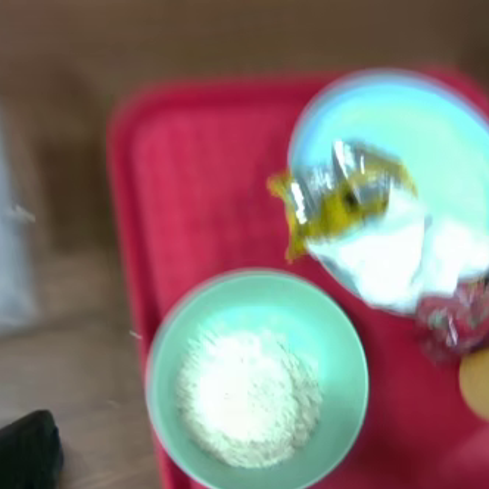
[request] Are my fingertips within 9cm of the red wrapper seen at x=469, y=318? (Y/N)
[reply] N
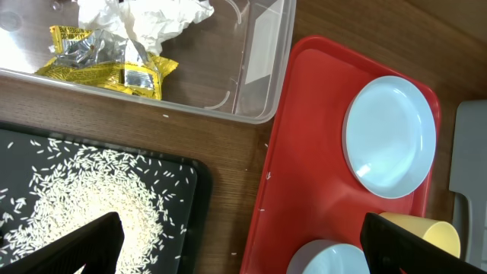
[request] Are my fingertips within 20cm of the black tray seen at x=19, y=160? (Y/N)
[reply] N
